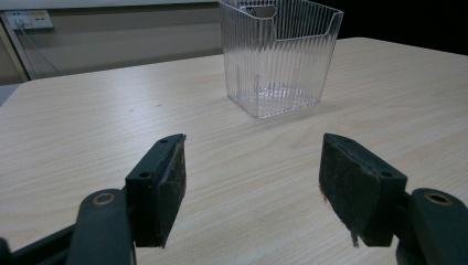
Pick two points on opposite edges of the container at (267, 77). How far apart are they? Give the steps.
Physical size ≈ 12.2 cm
Edges: (224, 59), (330, 59)
Apparent size = 330 − 224 = 106 px
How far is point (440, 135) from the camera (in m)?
0.240
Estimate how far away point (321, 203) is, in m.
0.168
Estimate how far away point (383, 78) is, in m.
0.382
